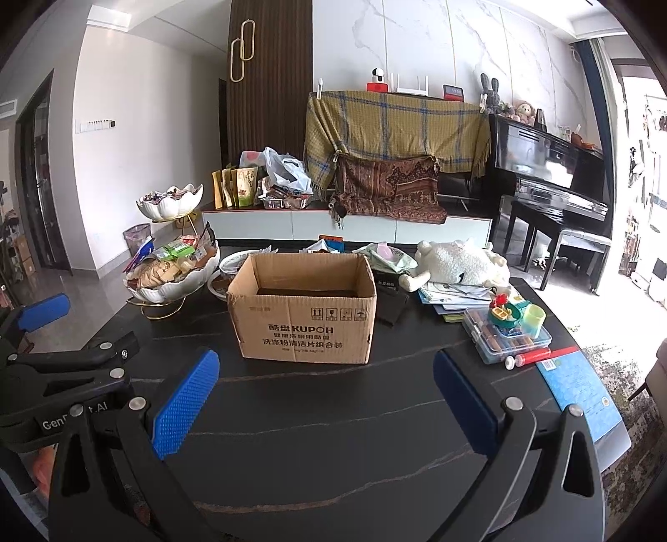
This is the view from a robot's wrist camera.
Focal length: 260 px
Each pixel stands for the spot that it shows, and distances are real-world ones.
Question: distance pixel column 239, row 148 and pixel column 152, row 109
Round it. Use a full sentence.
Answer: Taking depth into account, pixel column 239, row 148 and pixel column 152, row 109 are 149 centimeters apart.

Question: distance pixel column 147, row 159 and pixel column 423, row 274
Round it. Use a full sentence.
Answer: Taking depth into account, pixel column 147, row 159 and pixel column 423, row 274 are 288 centimeters apart.

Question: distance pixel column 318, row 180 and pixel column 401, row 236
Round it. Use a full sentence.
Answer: Taking depth into account, pixel column 318, row 180 and pixel column 401, row 236 are 66 centimeters apart.

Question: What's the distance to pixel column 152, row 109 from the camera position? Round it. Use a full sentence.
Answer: Seen from the camera, pixel column 152, row 109 lies at a depth of 190 centimeters.

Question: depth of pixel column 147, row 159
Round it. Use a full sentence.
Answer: The z-distance from the camera to pixel column 147, row 159 is 206 centimeters.

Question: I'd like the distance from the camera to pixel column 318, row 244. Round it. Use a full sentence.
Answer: In camera coordinates, pixel column 318, row 244 has a depth of 64 centimeters.

